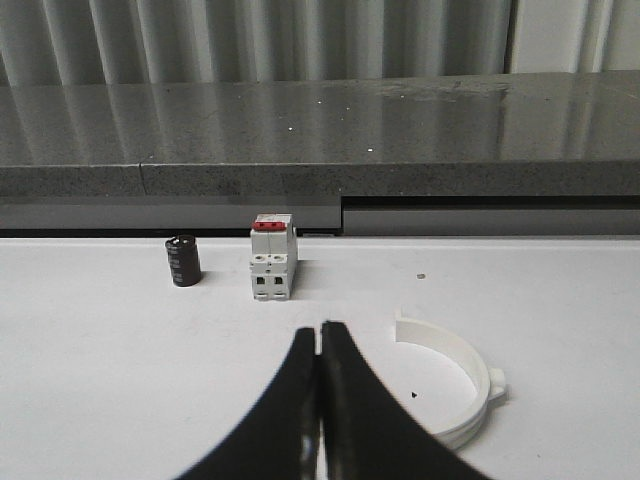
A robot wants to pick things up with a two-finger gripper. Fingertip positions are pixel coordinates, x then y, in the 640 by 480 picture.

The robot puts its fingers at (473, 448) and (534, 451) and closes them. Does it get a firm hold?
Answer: No

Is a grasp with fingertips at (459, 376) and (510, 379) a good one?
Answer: Yes

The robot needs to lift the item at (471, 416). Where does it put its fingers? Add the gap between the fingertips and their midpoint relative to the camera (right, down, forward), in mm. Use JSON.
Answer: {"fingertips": [[447, 370], [487, 361]], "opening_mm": 34, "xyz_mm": [115, 104, 376]}

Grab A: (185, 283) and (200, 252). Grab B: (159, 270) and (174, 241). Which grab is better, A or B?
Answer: A

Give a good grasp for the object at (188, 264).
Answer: [[159, 271], [210, 262]]

